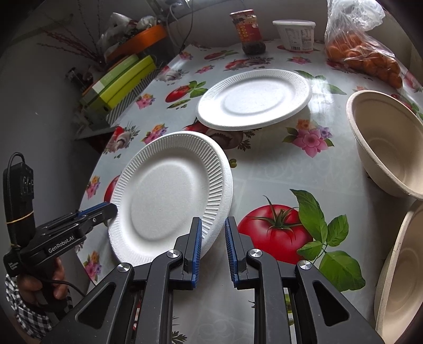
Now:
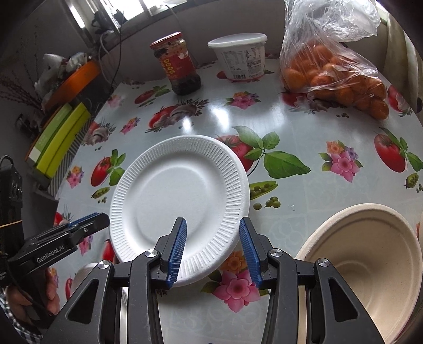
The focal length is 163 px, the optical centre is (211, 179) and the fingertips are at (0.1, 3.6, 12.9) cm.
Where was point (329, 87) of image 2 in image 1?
[357, 59]
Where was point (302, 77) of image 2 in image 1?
[340, 52]
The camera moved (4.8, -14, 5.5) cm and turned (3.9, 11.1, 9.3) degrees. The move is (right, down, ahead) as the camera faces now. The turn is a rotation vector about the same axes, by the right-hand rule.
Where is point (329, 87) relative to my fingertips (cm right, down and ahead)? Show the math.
Match in image 1: (357, 59)
Lens distortion: too large to triangulate
Estimated depth ≈ 16.5 cm
Right of the camera ≈ 17.5 cm
Down from the camera ≈ -13.6 cm
From the fingertips = (right, down, depth) - fingertips = (17.5, -13.6, 16.5) - (0.1, 3.6, 12.9) = (17.4, -17.2, 3.6) cm
Between the fingers? no
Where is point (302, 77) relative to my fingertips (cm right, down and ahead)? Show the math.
Match in image 1: (340, 52)
Lens distortion: too large to triangulate
Estimated depth ≈ 18.9 cm
Right of the camera ≈ 14.4 cm
Down from the camera ≈ -16.0 cm
From the fingertips = (right, down, depth) - fingertips = (14.4, -16.0, 18.9) - (0.1, 3.6, 12.9) = (14.3, -19.6, 6.0) cm
Between the fingers? no
